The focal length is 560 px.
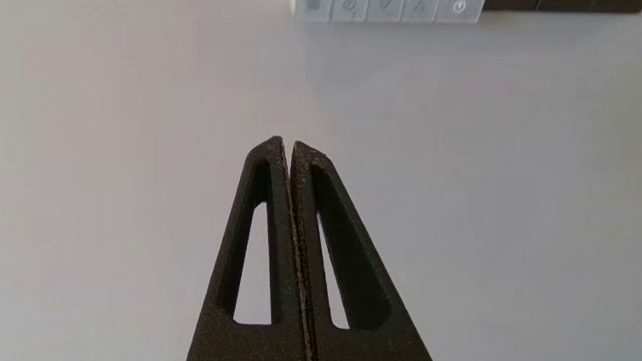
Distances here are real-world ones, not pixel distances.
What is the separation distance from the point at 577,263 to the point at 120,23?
0.358 meters

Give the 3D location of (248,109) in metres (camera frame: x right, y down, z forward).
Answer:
(-0.040, -0.038, 0.297)

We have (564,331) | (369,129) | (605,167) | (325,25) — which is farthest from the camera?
(564,331)

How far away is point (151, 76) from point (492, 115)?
19.0cm

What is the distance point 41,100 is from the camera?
0.263 metres

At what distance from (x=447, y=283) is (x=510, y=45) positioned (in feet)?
0.624

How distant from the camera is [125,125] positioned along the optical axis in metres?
0.284

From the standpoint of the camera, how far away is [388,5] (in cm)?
25.4

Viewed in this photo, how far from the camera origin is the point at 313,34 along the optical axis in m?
0.275

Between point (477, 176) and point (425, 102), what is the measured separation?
7.0 centimetres

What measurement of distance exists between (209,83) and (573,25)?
0.612 feet

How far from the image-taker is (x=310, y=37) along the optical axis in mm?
275

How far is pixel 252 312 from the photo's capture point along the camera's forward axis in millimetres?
397

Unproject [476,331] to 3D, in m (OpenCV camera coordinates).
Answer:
(0.123, 0.123, 0.470)

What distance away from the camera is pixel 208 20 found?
25.9 cm

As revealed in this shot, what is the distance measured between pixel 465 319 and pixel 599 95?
0.677 ft

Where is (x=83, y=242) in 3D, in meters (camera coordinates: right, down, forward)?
(-0.149, 0.039, 0.330)

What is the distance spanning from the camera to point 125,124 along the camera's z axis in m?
0.284

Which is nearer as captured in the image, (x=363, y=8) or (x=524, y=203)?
(x=363, y=8)

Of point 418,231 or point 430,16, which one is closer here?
point 430,16

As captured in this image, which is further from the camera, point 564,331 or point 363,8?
point 564,331

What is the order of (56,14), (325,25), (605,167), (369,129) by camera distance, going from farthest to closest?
1. (605,167)
2. (369,129)
3. (325,25)
4. (56,14)

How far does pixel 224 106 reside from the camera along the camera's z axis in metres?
0.293
